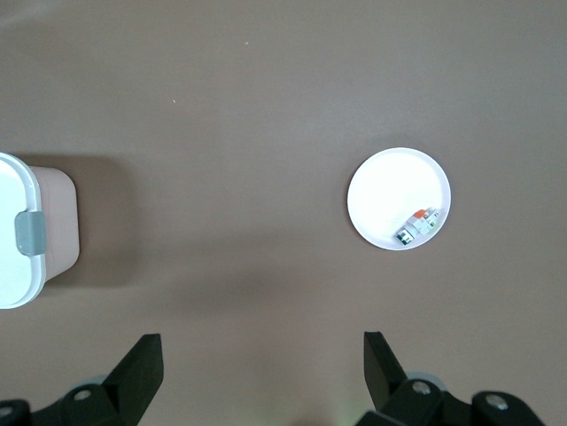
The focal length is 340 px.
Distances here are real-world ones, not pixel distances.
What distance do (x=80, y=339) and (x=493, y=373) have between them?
0.825 metres

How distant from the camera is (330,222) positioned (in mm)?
642

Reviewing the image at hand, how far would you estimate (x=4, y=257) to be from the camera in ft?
1.652

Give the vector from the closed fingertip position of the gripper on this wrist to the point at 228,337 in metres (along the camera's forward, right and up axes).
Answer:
(0.511, -0.103, -0.183)

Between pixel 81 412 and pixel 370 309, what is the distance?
2.029 ft

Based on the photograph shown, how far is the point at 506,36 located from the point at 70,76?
785 mm

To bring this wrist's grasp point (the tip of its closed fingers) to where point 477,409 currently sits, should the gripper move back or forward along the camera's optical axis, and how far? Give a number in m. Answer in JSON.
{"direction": "back", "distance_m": 0.069}

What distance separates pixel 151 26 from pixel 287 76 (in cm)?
26.0

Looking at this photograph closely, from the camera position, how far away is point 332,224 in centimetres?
64.2

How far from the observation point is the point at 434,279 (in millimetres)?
649

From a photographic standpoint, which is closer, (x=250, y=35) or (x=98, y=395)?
(x=98, y=395)

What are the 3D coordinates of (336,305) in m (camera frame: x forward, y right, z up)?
(0.660, 0.097, -0.176)

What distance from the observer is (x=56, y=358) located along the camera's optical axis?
0.692 metres

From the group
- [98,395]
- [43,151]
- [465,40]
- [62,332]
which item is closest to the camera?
[98,395]

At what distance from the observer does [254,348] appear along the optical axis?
2.218 feet

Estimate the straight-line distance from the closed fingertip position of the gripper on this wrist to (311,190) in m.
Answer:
0.487

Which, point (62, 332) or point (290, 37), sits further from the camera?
point (62, 332)

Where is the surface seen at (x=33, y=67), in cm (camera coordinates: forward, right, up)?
(62.5, -46.5, 26.9)

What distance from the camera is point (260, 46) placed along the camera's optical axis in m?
0.609

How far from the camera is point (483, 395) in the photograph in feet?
0.325

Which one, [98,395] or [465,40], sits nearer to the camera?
[98,395]

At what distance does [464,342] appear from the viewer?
2.170 ft

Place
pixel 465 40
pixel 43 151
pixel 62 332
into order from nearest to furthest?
pixel 465 40, pixel 43 151, pixel 62 332

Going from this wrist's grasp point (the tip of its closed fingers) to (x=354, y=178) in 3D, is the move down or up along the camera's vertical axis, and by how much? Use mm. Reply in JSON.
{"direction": "up", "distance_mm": 124}

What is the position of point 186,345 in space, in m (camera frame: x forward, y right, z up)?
(0.680, -0.197, -0.261)

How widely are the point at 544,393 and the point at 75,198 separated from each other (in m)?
0.981

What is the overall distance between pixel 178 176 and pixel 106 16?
31.1 centimetres
